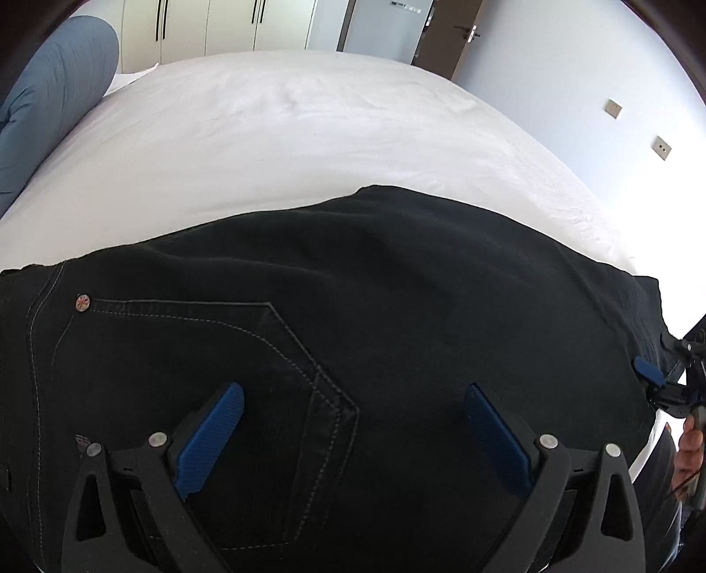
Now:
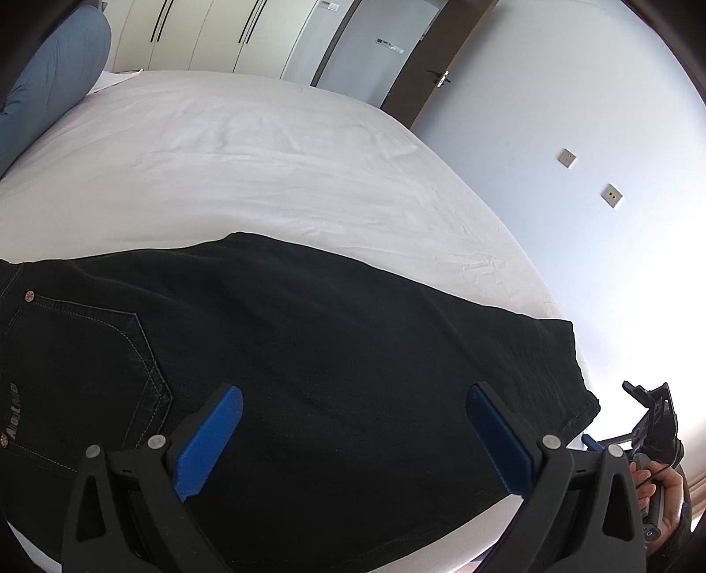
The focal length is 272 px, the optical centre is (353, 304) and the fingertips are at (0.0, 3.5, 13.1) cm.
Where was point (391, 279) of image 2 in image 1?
[533, 234]
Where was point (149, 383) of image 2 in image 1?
[317, 397]
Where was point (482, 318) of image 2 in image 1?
[598, 274]
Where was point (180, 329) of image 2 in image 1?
[344, 311]
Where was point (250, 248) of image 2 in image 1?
[399, 202]
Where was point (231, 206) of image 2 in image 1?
[336, 161]
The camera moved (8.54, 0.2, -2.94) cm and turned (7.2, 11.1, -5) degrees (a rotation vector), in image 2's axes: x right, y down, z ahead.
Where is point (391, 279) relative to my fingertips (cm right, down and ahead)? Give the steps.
In image 1: (533, 234)
Lens distortion: too large to triangulate
Estimated depth ≈ 26.5 cm
Right of the camera = (x − centre x) × depth ÷ focal length = (391 − 353) × 26.5 ÷ 272 = 3.7 cm
Down from the camera = (y − centre y) × depth ÷ focal length = (279 − 304) × 26.5 ÷ 272 = -2.4 cm
From the fingertips = (right, down, depth) − fingertips = (3.7, -2.4, 26.5) − (0.0, 3.5, 13.1) = (3.7, -5.9, 13.4) cm
If I closed now, would that point be between the fingertips? no
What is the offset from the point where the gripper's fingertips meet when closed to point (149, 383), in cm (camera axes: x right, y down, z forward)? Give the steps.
In image 1: (317, 397)
Lens distortion: too large to triangulate
Estimated depth ≈ 12.4 cm
Right of the camera ≈ -12.2 cm
Down from the camera ≈ 4.8 cm
From the fingertips = (right, down, depth) − fingertips = (-12.2, 4.8, 12.4) − (0.0, 3.5, 13.1) = (-12.2, 1.3, -0.7) cm
If I closed now, would that point be between the fingertips? no
